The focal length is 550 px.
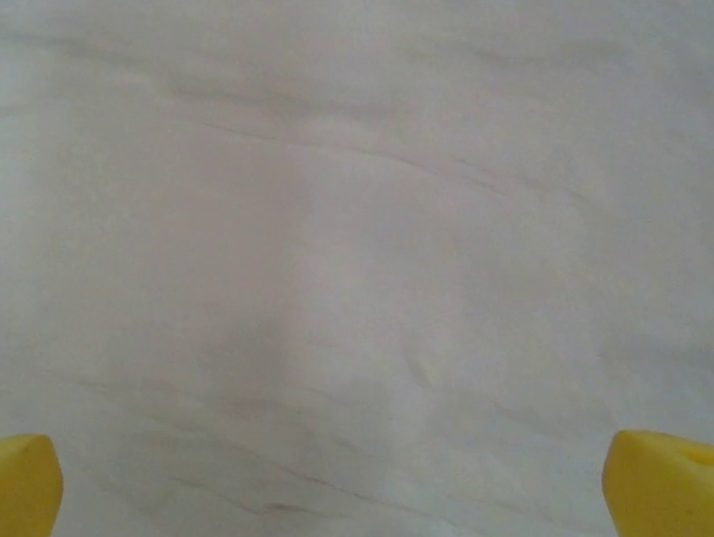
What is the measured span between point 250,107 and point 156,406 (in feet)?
0.359

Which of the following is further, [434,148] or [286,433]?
[434,148]

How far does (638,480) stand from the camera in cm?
8.8

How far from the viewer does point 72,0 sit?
0.188 m

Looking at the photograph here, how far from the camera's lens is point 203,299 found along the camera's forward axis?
183 millimetres

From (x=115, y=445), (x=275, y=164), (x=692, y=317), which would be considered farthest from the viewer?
(x=692, y=317)

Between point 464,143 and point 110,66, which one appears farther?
point 464,143

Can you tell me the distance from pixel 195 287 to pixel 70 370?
48 mm

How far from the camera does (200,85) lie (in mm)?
194

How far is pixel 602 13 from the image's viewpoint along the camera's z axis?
236mm

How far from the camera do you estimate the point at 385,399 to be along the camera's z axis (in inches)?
7.53

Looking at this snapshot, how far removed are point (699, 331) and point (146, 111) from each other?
8.82 inches

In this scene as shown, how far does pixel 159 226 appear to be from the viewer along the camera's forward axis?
0.183 metres

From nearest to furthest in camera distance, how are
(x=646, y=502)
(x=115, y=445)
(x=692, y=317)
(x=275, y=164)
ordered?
(x=646, y=502) → (x=115, y=445) → (x=275, y=164) → (x=692, y=317)

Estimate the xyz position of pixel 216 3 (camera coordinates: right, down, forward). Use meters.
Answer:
(-0.053, -0.100, 0.199)

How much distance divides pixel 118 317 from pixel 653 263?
0.662 feet

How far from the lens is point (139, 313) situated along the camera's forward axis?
178mm

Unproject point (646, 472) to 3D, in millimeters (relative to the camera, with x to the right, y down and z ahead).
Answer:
(44, 31, 85)

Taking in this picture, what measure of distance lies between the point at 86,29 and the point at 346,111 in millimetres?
98

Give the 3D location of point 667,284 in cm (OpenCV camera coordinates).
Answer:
(12.1, 0.6, 22.1)

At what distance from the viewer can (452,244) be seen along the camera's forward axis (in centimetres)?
20.6

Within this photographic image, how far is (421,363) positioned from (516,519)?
0.207 feet

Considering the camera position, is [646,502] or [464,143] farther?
[464,143]
